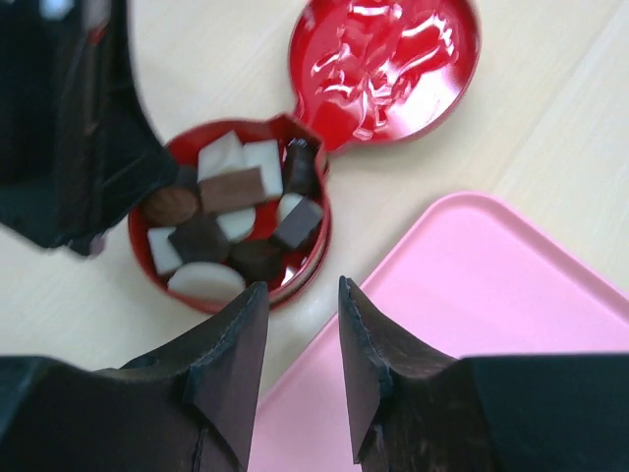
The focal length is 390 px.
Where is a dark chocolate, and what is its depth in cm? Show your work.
Position in the image: (200, 241)
Edges: (180, 257), (221, 230)
Size in pixels = √((221 − 180)² + (257 − 230)²) = 49 px
True size ≈ 2.5 cm
Depth = focal length × true size ÷ size in pixels = 390 × 2.5 ÷ 49 = 19.9 cm
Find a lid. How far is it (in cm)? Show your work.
Position in the image: (383, 68)
Edges: (290, 75), (472, 75)
Size in pixels = 472 − 290 = 182 px
True size ≈ 10.9 cm
Depth = focal length × true size ÷ size in pixels = 390 × 10.9 ÷ 182 = 23.4 cm
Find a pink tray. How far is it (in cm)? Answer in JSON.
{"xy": [473, 280], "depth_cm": 23.3}
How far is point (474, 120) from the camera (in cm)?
26.7
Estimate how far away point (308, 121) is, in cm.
23.6
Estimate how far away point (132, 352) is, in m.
0.224
